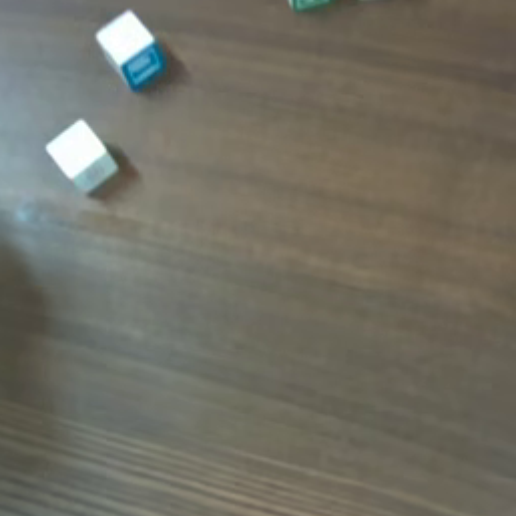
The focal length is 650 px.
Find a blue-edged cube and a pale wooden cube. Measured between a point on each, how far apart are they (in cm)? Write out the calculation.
Blue-edged cube: pixel (135, 53), depth ≈ 42.6 cm
Pale wooden cube: pixel (81, 155), depth ≈ 41.8 cm
Gap across the image ≈ 7.7 cm
Depth gap = 42.6 - 41.8 = 0.8 cm
Total distance = √(gap across the image² + depth gap²) = √(7.7² + 0.8²) = 7.7 cm
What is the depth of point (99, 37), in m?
0.43
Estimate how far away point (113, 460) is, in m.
0.41
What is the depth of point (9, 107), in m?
0.47
